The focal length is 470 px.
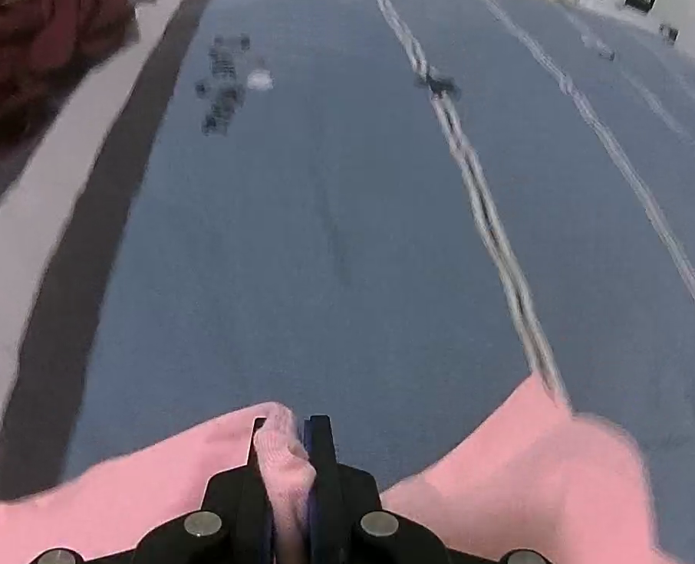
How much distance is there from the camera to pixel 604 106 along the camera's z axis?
0.473 metres

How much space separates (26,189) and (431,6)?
1.938 feet

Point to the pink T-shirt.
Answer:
[544,490]

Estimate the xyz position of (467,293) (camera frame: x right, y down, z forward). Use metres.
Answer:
(0.069, 0.006, 0.266)

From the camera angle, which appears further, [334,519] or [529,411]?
[529,411]

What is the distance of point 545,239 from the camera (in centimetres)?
30.5

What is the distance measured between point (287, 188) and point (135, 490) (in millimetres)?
215

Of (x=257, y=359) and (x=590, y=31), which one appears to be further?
(x=590, y=31)

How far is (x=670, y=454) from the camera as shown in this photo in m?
0.212

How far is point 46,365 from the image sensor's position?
201 mm

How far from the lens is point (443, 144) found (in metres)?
0.360

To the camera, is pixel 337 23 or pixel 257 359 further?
pixel 337 23

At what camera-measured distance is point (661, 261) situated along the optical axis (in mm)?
313

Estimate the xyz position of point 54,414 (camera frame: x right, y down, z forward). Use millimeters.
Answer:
(-136, 61, 185)

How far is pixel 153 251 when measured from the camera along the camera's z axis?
0.258 m

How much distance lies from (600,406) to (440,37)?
0.465m

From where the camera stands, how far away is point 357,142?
0.349m

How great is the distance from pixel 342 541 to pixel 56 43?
488 millimetres
